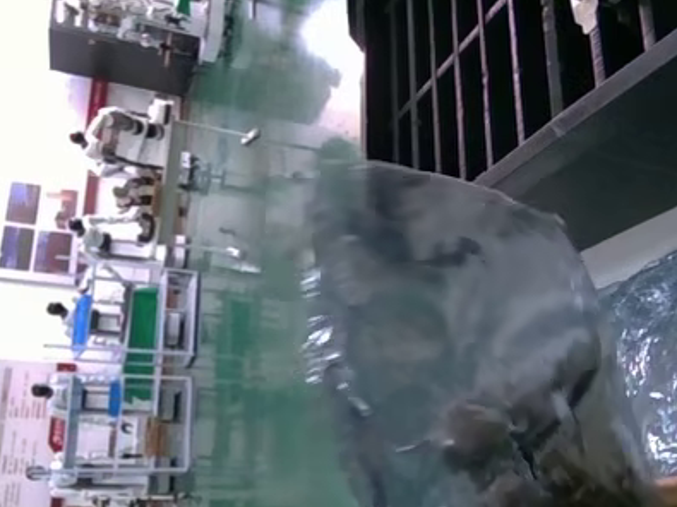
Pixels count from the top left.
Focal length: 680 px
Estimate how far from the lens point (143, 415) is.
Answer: 20.8 feet.
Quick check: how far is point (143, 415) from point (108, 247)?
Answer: 5.5 feet.
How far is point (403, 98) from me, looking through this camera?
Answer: 2.2 feet.
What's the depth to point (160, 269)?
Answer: 22.1 feet.
